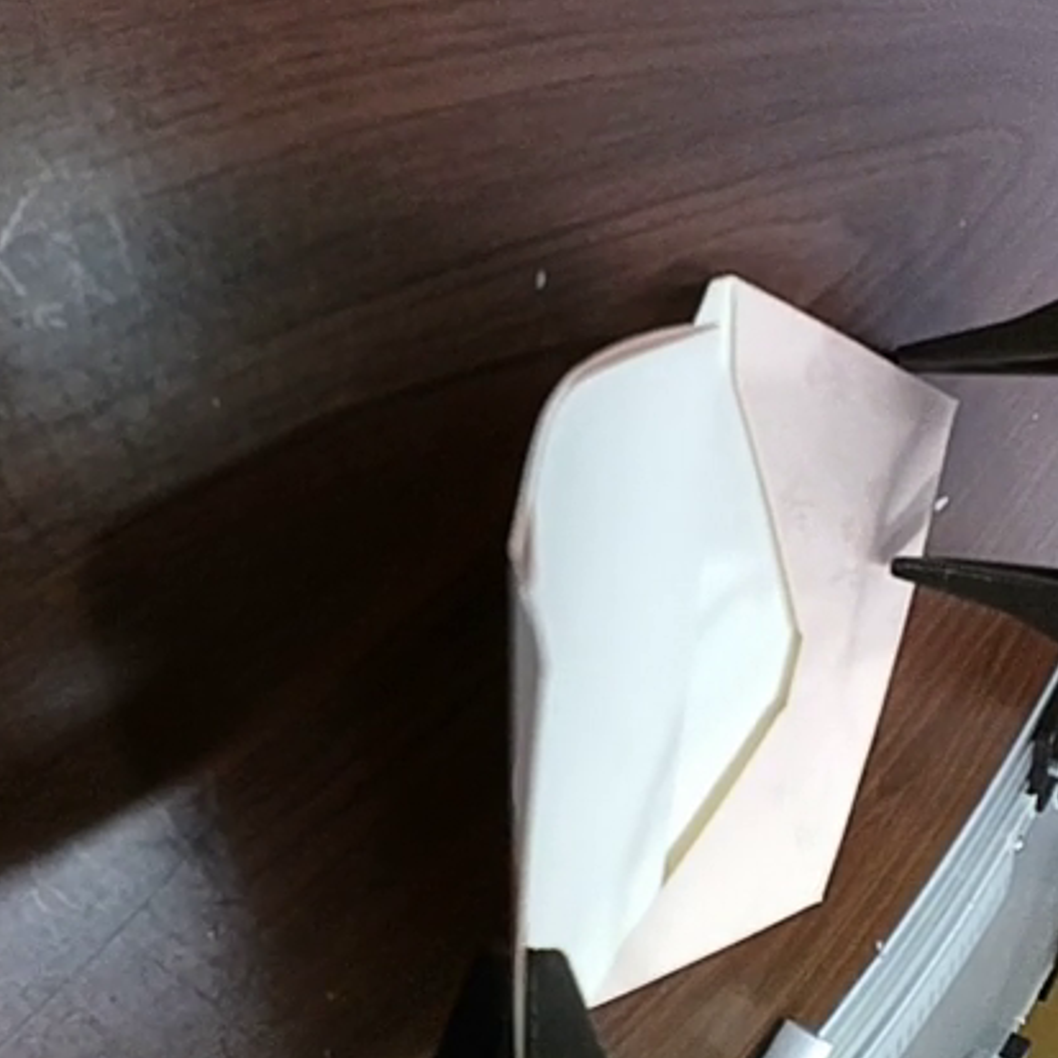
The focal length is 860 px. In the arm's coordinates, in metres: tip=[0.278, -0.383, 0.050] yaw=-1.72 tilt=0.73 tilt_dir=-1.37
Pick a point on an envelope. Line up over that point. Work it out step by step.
Envelope: pixel (698, 808)
Spot straight below the gripper: (336, 836)
Gap right in the image ≈ 0.090 m
Gap up in the image ≈ -0.026 m, after correcting for the viewing angle (in raw pixels, the point is above the landing spot)
Image right, in the arm's axes = (cos(yaw), sin(yaw)) = (cos(-1.72), sin(-1.72)) = (-0.149, -0.989)
Image up, in the arm's axes = (-sin(yaw), cos(yaw)) = (0.989, -0.149)
Move = gap right × image right + gap up × image up = 0.090 × (-0.149, -0.989) + (-0.026) × (0.989, -0.149) = (-0.039, -0.085) m
New position = tip + move = (0.278, -0.383) + (-0.039, -0.085) = (0.239, -0.468) m
Distance to move = √((-0.039)² + (-0.085)²) = 0.094 m
Lined up before the move (within 0.02 m)? 0.094 ≥ 0.02, so no
